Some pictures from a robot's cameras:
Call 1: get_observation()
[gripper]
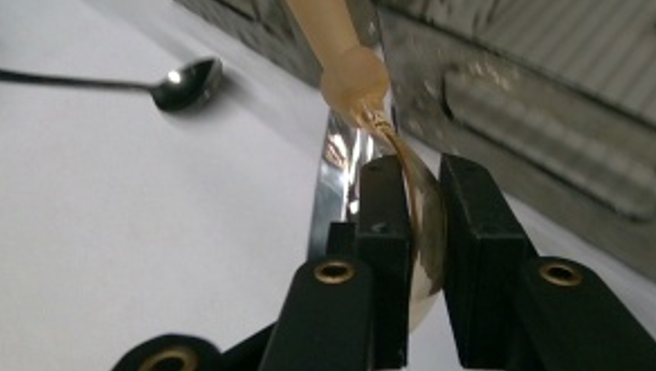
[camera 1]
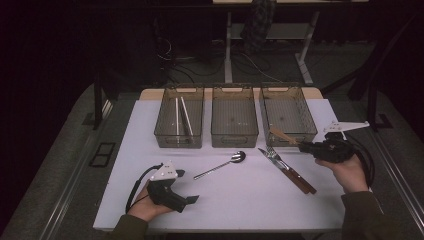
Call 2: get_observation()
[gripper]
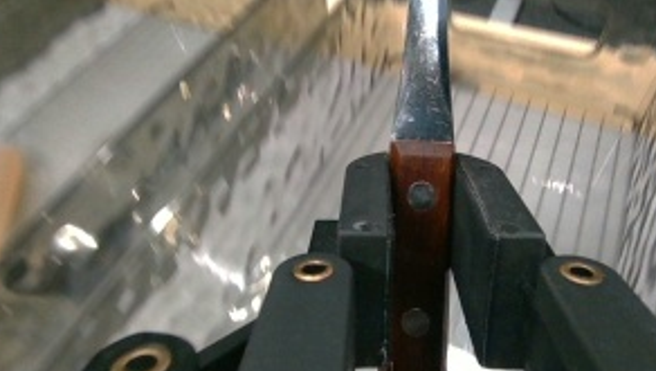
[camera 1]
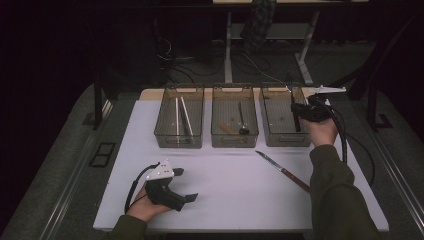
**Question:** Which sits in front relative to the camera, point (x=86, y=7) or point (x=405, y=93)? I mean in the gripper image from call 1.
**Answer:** point (x=405, y=93)

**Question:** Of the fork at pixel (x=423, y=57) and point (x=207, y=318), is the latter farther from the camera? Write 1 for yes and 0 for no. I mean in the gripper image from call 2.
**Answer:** 1

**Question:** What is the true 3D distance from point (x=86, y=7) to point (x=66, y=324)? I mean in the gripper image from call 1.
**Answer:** ~0.227 m

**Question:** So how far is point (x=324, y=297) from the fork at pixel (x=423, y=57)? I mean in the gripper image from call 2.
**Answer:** ~0.057 m

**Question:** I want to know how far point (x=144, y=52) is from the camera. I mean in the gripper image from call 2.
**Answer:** ~0.337 m

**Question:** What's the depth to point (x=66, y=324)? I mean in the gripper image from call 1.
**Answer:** ~0.218 m

